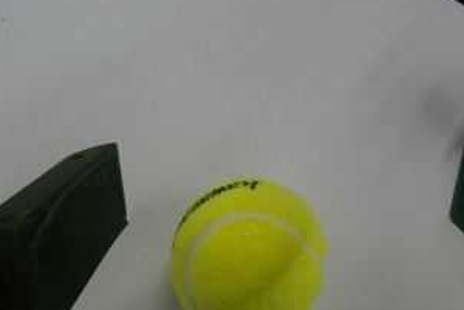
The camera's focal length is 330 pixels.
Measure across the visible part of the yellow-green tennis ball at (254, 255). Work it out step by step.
Real span ≈ 6.2 cm
Edge pixels: (171, 255), (325, 255)
Span in the image = 325 - 171 = 154 px
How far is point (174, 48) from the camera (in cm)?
24.4
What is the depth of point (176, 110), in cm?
21.7
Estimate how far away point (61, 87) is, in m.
0.205
